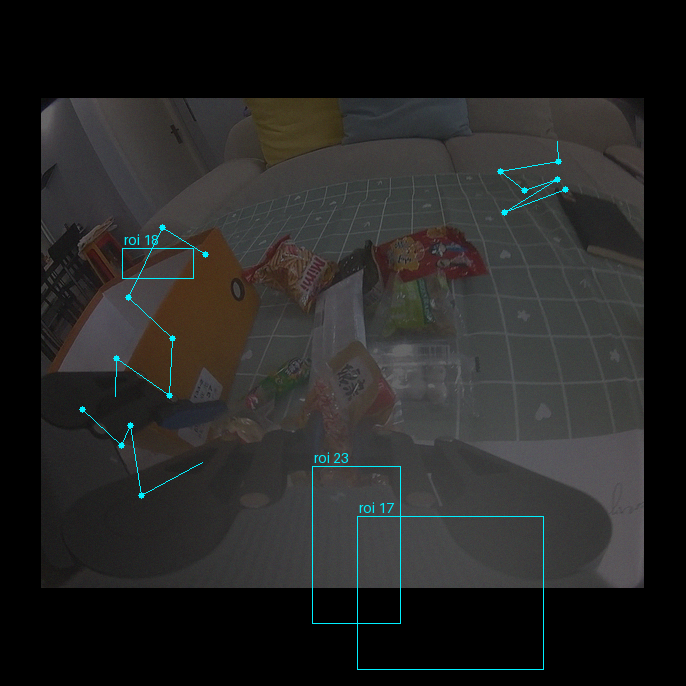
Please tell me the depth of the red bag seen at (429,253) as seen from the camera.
About 27.6 centimetres.
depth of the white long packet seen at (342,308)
About 26.2 centimetres.
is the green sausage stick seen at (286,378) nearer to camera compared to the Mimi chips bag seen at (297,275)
Yes
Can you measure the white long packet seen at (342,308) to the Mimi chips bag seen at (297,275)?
Roughly 7.3 centimetres in a straight line.
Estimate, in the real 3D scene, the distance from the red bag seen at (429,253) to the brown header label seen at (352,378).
Straight line: 19.0 centimetres.
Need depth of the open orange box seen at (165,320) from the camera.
About 19.6 centimetres.
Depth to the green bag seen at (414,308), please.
About 22.2 centimetres.
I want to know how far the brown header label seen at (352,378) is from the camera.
It's 15.7 centimetres away.
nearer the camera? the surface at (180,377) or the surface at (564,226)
I'd say the surface at (180,377).
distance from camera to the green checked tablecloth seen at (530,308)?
22.9 centimetres, roughly.
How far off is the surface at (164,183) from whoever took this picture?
Around 188.5 centimetres.
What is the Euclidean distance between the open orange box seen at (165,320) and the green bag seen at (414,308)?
Roughly 20.2 centimetres.
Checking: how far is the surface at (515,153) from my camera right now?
Approximately 46.9 centimetres.
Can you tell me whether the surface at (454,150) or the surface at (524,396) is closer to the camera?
The surface at (524,396) is nearer.
